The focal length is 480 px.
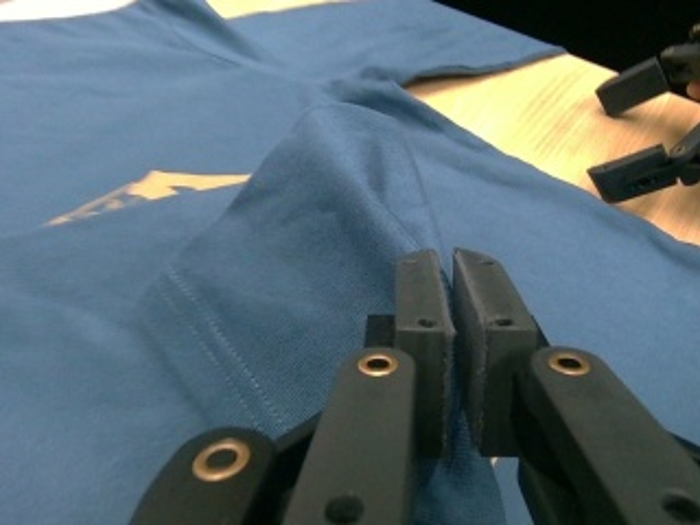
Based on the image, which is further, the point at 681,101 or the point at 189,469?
the point at 681,101

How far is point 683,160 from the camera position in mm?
222

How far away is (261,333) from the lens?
18.7cm

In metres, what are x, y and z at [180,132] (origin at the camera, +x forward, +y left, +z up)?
(0.294, 0.100, 0.078)

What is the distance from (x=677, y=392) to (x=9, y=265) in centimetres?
30.0

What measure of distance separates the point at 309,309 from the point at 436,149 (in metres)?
0.15

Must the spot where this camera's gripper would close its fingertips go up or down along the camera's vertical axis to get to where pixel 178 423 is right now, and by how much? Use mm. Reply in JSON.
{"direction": "down", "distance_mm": 52}

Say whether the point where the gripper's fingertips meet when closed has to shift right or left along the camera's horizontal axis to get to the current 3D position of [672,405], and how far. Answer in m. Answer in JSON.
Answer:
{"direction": "right", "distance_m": 0.116}

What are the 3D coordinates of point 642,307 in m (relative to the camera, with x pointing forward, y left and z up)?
(0.218, -0.143, -0.022)

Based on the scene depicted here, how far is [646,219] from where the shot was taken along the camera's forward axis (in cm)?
25.1

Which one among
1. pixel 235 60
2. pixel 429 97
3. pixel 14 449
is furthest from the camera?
pixel 235 60

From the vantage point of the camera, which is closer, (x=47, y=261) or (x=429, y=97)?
(x=47, y=261)

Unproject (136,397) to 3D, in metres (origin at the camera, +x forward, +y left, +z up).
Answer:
(0.188, 0.080, -0.051)

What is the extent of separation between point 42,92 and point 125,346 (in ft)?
0.70

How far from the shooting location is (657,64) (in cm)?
28.5

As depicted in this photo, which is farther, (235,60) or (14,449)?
(235,60)

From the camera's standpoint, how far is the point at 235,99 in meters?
0.32

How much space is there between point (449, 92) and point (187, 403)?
262mm

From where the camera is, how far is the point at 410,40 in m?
0.38

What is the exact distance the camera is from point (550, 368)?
0.07 meters

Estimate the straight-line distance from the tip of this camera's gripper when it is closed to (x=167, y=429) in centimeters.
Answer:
12.2

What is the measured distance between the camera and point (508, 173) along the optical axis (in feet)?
0.90

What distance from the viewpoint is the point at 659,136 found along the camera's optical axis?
305 millimetres

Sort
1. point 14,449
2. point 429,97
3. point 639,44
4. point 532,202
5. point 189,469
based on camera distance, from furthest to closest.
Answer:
1. point 639,44
2. point 429,97
3. point 532,202
4. point 14,449
5. point 189,469

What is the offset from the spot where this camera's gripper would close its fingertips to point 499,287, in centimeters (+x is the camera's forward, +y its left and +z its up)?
(-2.1, -0.9, 0.3)

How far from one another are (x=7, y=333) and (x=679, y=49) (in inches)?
15.32

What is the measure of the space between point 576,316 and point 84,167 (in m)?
0.27
